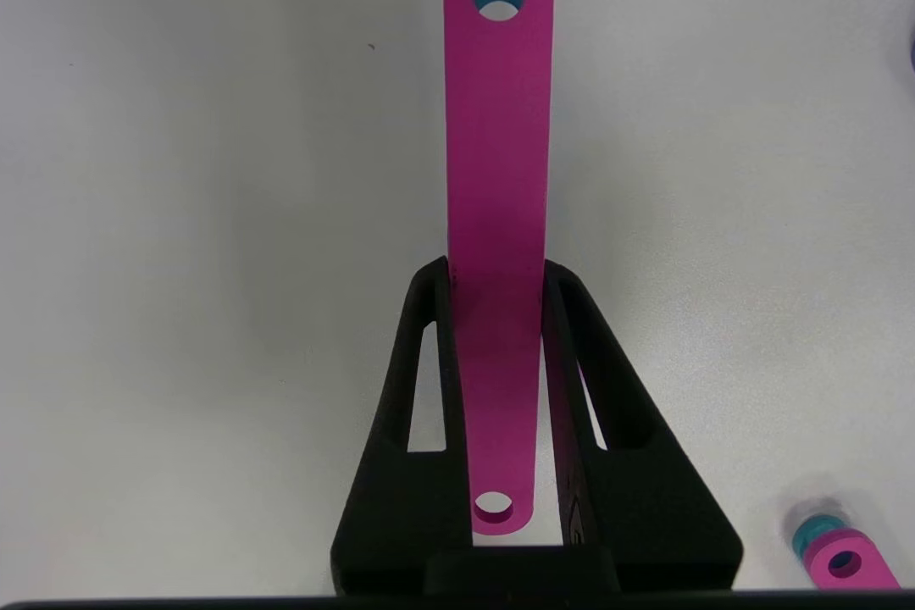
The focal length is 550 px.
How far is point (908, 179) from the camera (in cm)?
14.1
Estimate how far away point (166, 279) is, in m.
0.147
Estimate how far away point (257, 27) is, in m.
0.132
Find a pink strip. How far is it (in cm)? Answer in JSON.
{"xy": [497, 49], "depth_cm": 9.9}
